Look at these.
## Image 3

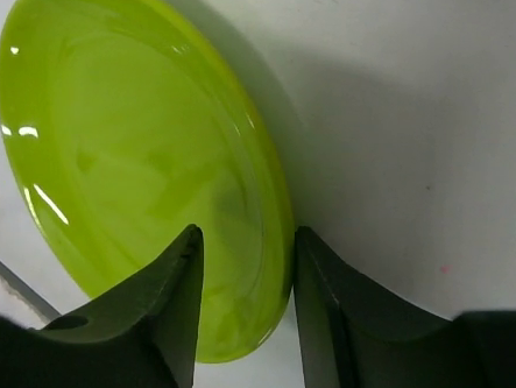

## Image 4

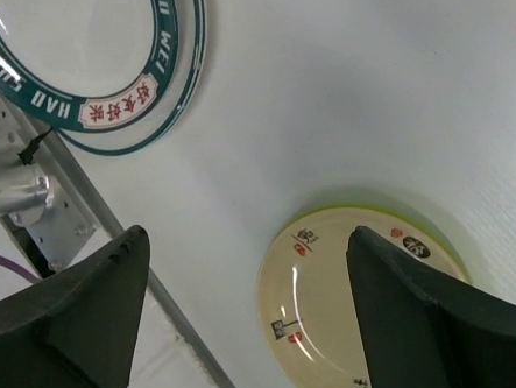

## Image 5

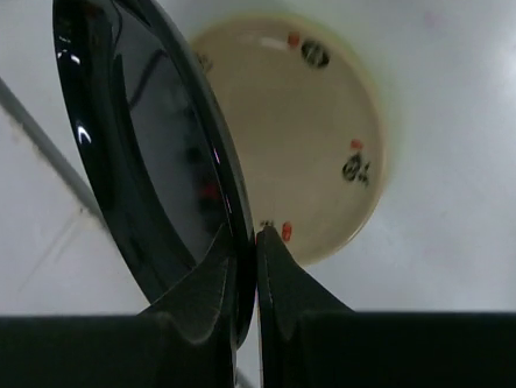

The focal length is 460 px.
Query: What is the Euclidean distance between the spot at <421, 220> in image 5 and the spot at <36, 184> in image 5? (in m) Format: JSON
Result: {"value_m": 0.295}
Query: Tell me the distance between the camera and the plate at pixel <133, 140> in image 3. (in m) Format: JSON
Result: {"value_m": 0.175}
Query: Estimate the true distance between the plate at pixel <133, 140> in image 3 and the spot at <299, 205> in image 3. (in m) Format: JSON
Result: {"value_m": 0.070}
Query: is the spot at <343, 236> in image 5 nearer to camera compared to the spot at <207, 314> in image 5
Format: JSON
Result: {"value": false}
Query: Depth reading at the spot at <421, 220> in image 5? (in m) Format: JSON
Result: {"value_m": 0.261}
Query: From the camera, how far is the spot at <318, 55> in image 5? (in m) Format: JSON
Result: {"value_m": 0.242}
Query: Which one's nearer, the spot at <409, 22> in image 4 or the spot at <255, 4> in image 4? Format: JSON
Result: {"value": "spot at <409, 22> in image 4"}
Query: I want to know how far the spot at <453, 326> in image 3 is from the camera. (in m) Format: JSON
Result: {"value_m": 0.042}
